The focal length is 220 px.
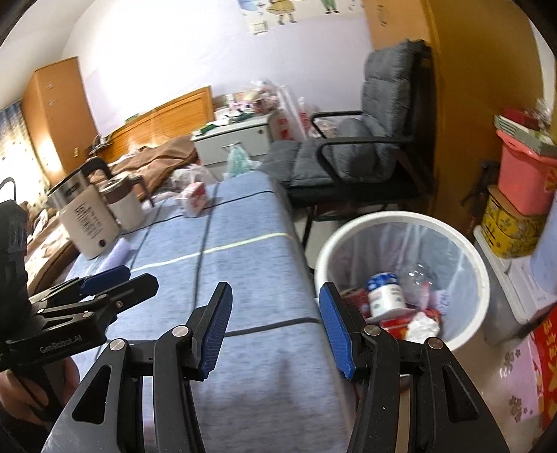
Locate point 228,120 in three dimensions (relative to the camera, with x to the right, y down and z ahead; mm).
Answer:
(-239, -516, 979)

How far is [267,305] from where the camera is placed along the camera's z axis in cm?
24.7

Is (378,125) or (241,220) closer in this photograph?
(241,220)

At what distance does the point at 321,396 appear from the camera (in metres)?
0.152

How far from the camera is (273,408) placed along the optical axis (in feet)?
0.489

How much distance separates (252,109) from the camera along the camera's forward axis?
1033 mm

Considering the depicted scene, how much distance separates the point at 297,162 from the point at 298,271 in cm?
52.4

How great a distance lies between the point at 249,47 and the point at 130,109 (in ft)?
3.796

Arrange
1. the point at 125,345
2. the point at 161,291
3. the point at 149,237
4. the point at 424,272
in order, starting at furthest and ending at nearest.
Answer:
the point at 149,237
the point at 424,272
the point at 161,291
the point at 125,345

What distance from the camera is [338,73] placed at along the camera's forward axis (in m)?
1.062

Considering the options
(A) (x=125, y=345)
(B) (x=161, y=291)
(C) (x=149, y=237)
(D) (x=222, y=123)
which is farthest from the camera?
(D) (x=222, y=123)

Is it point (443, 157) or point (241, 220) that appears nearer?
point (241, 220)

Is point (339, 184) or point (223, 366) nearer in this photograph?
point (223, 366)

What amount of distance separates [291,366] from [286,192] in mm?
549

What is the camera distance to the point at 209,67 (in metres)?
1.163

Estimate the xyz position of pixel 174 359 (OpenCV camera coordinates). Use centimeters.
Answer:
(-3.4, 4.4, 5.8)

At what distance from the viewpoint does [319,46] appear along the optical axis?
98.3 cm

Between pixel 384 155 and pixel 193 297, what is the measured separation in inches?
22.93

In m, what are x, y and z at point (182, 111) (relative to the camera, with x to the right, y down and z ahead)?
(-0.651, -0.796, 1.278)

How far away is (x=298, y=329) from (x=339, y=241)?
0.148 meters

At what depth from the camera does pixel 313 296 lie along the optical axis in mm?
258

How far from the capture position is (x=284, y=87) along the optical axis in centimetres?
105.6

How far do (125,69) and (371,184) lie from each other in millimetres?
2054
